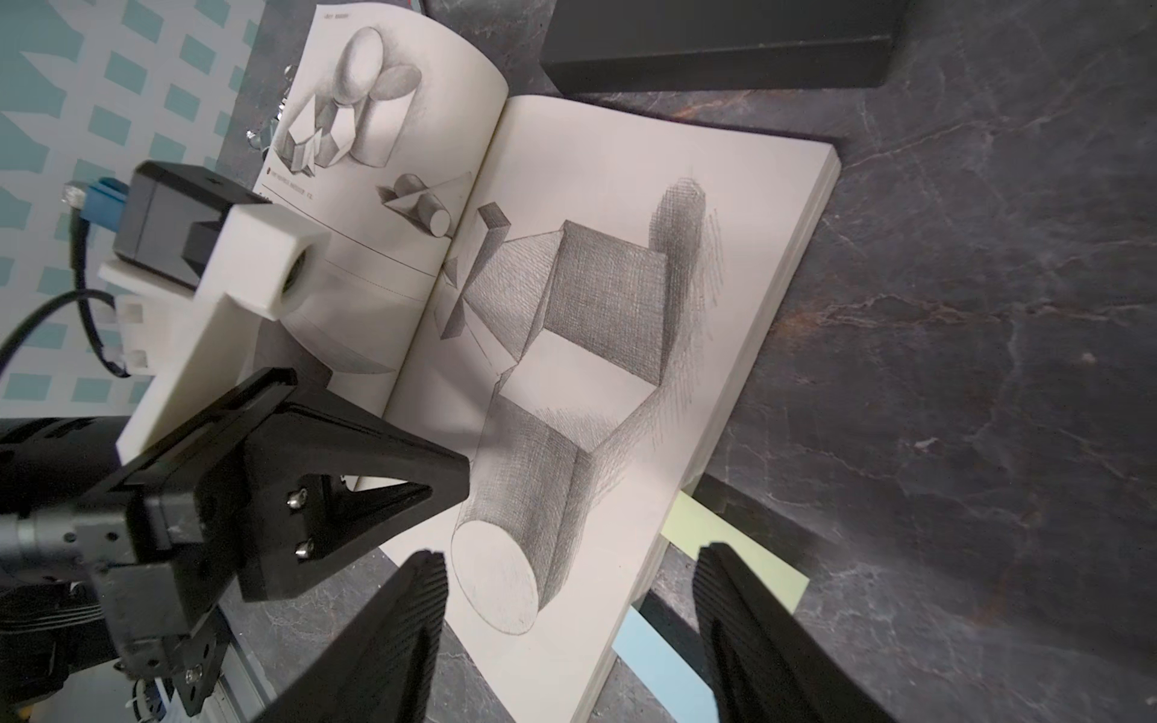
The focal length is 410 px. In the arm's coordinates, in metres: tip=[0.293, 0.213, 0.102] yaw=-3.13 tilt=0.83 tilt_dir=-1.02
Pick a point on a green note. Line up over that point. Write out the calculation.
Green note: pixel (714, 520)
Going straight down, the gripper lands at: (670, 527)
Gap right in the picture ≈ 0.017 m
Gap up in the picture ≈ 0.004 m
Picture right, in the arm's axes = (cos(yaw), sin(yaw)) = (cos(-3.13), sin(-3.13)) = (-1.000, -0.012)
Picture up, in the arm's axes = (-sin(yaw), cos(yaw)) = (0.012, -1.000)
Move = gap right × picture right + gap up × picture up = 0.017 × (-1.000, -0.012) + 0.004 × (0.012, -1.000) = (-0.017, -0.004) m
Target = tip + move = (0.293, 0.213) + (-0.017, -0.004) = (0.276, 0.209) m
Length of the move = √((-0.017)² + (-0.004)²) = 0.017 m
Lined up before moving (within 0.02 m)? 0.017 < 0.02, so yes
